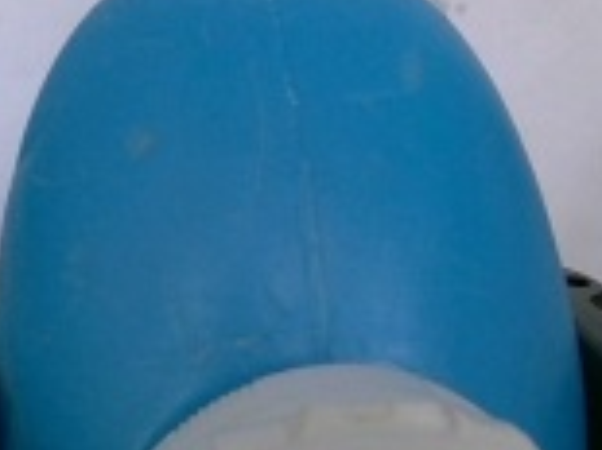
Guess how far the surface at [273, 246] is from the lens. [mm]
79 millimetres.
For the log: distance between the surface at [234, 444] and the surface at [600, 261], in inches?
15.5 inches.
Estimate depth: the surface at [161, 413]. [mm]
74 millimetres.
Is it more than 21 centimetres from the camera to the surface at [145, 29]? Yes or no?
No.
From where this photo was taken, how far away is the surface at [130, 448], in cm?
7.4 centimetres.
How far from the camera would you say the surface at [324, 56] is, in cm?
9.0 centimetres.
